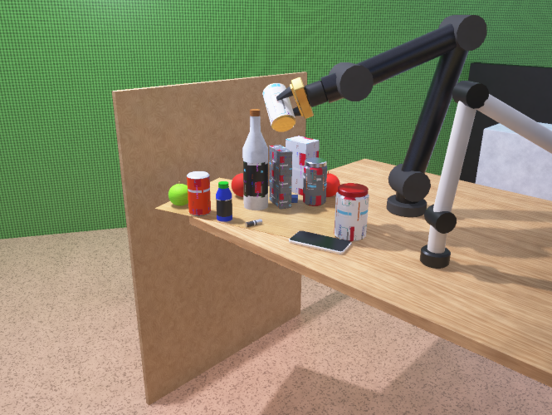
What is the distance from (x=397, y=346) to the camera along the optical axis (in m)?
2.393

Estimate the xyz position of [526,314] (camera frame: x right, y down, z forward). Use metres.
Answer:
(0.506, 0.216, 0.985)

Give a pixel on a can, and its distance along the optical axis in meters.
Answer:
(198, 193), 1.436 meters

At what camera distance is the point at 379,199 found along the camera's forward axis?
1.618m

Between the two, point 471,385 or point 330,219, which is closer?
point 330,219

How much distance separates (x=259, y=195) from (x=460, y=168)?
0.615 m

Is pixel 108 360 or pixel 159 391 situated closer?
pixel 159 391

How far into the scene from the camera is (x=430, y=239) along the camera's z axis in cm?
116.7

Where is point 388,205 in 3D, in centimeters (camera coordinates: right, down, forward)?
(34.7, -0.5, 150.2)

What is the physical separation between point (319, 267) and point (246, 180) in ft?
1.431

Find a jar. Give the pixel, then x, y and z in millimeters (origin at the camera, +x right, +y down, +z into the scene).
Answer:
(351, 211), at (196, 11, 1267)

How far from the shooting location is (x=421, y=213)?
4.828 ft

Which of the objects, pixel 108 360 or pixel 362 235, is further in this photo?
pixel 108 360

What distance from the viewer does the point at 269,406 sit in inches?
79.59

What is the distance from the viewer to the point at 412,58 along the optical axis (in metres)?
1.295

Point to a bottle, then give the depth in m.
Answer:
(255, 166), 1.463 m

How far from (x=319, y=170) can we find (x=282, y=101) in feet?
0.954

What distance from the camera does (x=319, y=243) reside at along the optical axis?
1.274 m

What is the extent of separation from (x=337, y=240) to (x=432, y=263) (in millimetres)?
249

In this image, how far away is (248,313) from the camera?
233.8cm
